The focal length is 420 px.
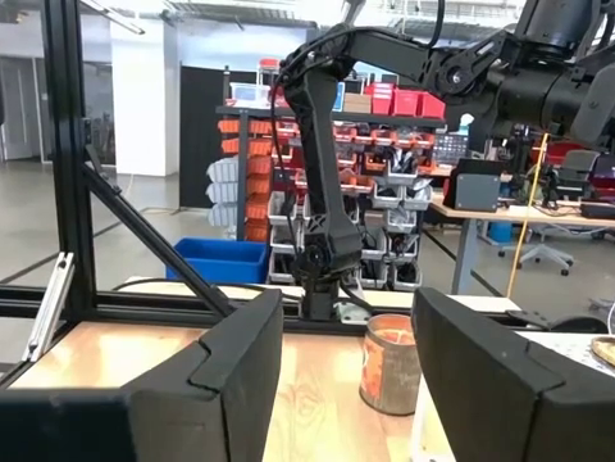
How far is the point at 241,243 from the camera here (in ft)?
7.96

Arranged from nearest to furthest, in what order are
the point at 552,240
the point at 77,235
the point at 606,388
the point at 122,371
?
1. the point at 606,388
2. the point at 122,371
3. the point at 77,235
4. the point at 552,240

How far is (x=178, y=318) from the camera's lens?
61.9 cm

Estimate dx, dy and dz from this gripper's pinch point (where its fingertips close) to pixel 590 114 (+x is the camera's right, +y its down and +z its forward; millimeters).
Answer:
(195, -103, 189)

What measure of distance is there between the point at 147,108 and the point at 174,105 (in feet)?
1.05

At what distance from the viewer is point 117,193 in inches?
22.35

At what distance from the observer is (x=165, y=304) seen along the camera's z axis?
25.59 inches

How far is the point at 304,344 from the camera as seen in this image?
59.6 cm

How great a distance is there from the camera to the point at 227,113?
2.56 m

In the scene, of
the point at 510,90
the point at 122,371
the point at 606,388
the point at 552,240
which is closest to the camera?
the point at 606,388

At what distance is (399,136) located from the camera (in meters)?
2.16

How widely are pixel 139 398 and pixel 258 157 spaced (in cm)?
259.5

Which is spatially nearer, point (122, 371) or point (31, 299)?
point (122, 371)

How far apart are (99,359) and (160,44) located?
512.6 centimetres

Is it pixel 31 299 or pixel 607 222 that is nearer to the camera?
pixel 31 299

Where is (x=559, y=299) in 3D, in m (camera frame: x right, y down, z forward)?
(1.823, 0.496, 2.968)

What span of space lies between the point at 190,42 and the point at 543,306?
4.53 meters

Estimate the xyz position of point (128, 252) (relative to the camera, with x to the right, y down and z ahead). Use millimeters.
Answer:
(-1424, 168, 3276)

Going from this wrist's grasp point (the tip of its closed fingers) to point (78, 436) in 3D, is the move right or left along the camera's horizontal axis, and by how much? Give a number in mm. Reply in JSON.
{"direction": "left", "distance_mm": 30}

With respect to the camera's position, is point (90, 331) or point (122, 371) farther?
point (90, 331)

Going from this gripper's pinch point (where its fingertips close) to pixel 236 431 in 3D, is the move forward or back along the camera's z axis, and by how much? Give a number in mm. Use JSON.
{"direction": "back", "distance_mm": 46}

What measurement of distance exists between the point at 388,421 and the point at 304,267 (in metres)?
0.25

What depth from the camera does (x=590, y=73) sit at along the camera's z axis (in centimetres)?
34.5

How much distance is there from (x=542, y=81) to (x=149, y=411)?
429 millimetres

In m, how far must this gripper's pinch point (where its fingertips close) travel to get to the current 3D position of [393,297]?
0.68

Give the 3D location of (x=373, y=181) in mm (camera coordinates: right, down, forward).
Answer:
(350, -262, 2195)

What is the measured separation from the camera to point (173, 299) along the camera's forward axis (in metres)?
0.65
